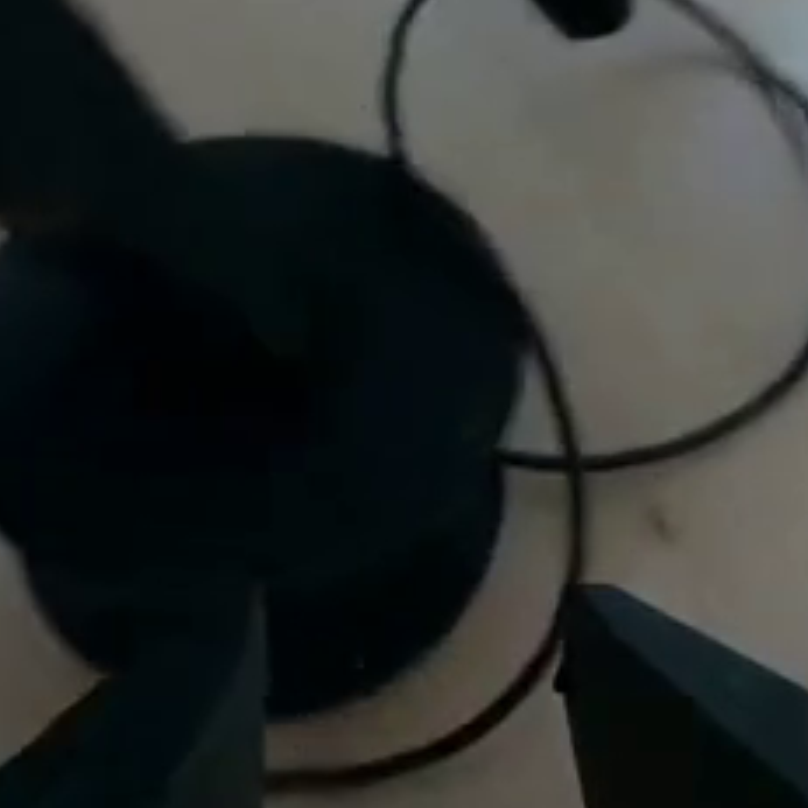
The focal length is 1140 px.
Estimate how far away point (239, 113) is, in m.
0.199
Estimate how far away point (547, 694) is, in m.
0.142
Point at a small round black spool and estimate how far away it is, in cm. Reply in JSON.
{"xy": [180, 463], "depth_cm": 12.3}
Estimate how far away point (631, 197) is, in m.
0.185
